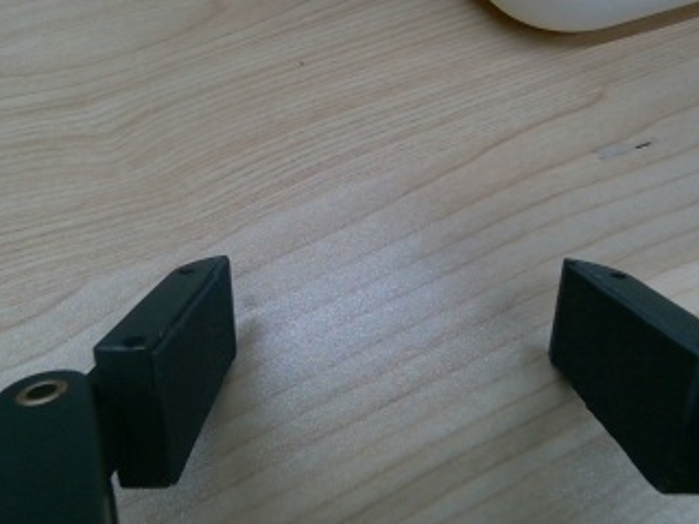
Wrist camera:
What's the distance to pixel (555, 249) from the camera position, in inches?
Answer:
4.7 in.
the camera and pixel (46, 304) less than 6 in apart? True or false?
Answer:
True.
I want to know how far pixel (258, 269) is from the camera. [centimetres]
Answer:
11.6 cm.
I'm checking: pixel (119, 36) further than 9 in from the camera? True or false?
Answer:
False.
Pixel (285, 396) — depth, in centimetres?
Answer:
10.2 cm.
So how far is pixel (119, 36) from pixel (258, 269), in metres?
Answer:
0.103 m.
